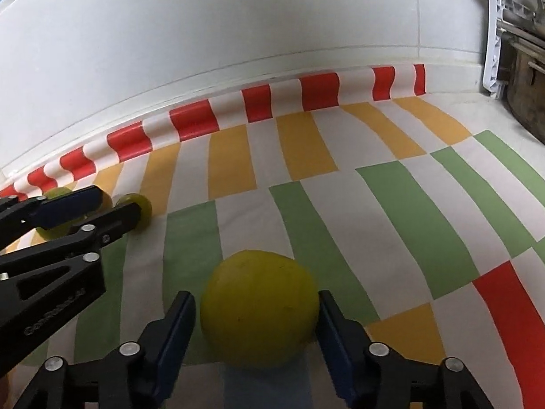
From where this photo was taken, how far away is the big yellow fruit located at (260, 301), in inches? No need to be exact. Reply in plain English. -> Measured from the camera, the big yellow fruit located at (260, 301) is 4 in away.
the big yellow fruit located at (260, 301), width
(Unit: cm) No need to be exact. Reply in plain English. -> In reality, the big yellow fruit located at (260, 301) is 5 cm wide.
